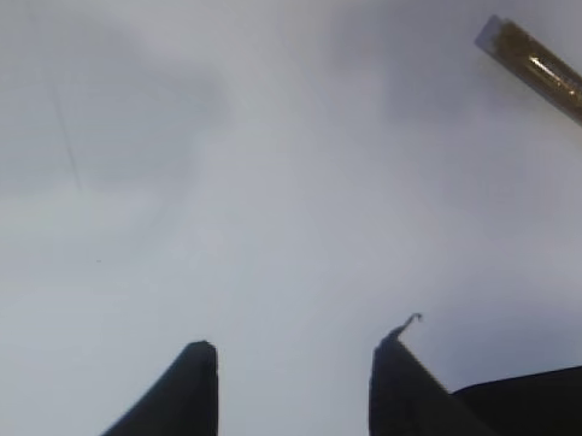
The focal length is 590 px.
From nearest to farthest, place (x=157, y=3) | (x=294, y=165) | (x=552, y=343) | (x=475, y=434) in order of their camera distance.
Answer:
1. (x=475, y=434)
2. (x=157, y=3)
3. (x=294, y=165)
4. (x=552, y=343)

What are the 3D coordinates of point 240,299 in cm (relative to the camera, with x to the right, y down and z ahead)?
(-2.3, 3.6, 26.4)

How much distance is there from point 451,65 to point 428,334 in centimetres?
12.2

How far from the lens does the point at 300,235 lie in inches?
10.29

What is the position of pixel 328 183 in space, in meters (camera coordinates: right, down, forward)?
(0.016, -0.015, 0.258)

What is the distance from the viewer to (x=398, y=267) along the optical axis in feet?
0.888

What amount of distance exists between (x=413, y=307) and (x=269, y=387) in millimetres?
77

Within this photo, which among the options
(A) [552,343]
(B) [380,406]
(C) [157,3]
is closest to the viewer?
(B) [380,406]

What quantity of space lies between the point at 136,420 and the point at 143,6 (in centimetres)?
18.8

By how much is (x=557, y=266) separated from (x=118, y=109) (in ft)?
0.687

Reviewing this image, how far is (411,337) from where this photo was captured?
0.914ft

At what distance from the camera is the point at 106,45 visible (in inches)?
9.23

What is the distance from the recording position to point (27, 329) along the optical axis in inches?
9.99

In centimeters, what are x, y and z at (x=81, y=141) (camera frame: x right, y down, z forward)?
(-8.5, -3.1, 24.1)

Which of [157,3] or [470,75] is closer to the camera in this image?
[157,3]

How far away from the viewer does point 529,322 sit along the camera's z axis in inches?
11.20

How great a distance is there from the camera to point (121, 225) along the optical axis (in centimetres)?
25.0

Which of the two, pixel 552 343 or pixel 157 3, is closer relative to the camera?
pixel 157 3

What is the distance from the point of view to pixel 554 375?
29.5cm

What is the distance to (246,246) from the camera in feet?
0.850

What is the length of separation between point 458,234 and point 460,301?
3.3 cm

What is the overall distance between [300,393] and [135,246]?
0.337 feet

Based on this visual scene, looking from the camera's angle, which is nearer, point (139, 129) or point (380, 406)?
point (380, 406)
